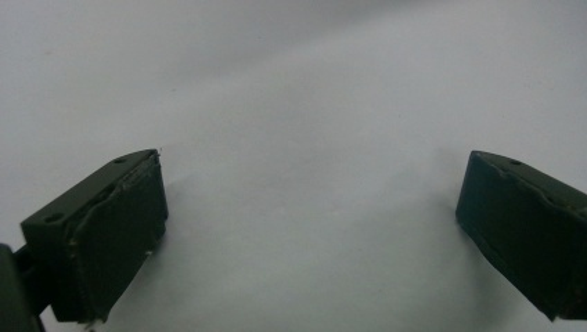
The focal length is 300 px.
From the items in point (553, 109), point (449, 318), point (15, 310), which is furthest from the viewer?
point (553, 109)

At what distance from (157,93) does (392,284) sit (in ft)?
0.363

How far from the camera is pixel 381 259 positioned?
96mm

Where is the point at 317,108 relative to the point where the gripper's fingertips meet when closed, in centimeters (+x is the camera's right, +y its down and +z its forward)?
(-0.1, -2.4, 0.5)

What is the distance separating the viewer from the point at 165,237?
0.098 meters

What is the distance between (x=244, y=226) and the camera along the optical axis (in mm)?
99

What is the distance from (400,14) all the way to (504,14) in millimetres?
48

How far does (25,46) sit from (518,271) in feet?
0.625

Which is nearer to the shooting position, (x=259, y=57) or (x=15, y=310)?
(x=15, y=310)

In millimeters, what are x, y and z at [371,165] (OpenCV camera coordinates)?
(28, 0, 108)

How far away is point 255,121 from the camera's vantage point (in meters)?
0.115

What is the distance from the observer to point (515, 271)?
6.6cm

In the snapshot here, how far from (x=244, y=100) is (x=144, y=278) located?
0.234ft

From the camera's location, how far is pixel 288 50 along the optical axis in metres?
0.128

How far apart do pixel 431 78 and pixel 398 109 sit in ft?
0.073

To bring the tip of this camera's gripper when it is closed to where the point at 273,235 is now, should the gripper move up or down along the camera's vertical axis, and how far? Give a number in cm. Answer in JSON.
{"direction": "down", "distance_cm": 2.1}

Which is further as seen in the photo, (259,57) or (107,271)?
(259,57)

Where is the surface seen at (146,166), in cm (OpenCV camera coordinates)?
(-3.8, 0.0, 7.7)

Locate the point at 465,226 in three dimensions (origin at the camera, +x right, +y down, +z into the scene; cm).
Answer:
(5.3, 1.9, 9.3)

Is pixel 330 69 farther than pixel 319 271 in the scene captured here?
Yes

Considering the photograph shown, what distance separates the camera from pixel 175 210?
101mm

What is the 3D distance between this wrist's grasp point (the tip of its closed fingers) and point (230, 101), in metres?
0.045

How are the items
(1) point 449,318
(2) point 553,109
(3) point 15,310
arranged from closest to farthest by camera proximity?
(3) point 15,310 < (1) point 449,318 < (2) point 553,109

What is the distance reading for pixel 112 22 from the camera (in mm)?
134

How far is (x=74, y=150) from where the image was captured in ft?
0.358

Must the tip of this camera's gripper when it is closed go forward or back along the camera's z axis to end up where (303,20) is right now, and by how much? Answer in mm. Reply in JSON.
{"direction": "forward", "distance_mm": 24}

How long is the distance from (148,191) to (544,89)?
5.97 inches
